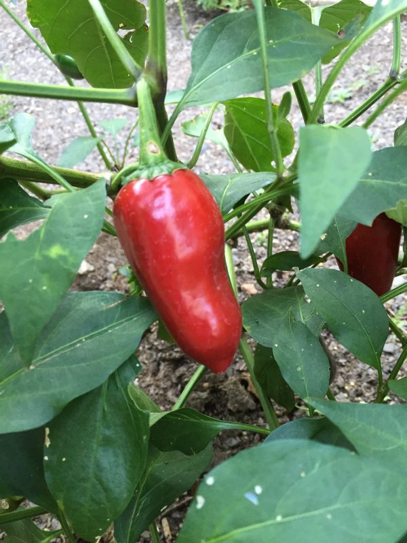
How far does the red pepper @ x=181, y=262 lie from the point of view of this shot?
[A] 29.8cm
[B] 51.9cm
A
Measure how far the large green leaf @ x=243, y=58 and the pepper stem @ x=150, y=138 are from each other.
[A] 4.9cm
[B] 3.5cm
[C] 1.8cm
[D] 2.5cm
A
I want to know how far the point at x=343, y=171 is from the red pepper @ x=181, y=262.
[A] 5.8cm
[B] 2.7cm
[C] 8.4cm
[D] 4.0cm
C
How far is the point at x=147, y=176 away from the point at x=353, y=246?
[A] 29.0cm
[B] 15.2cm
B
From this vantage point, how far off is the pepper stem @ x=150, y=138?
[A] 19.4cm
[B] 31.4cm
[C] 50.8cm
B
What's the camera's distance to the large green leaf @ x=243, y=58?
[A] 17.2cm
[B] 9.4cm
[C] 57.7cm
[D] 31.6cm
D
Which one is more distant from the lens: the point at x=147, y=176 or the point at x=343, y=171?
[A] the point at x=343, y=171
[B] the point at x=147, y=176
B
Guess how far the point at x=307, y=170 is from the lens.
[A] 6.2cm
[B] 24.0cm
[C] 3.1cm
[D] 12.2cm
B
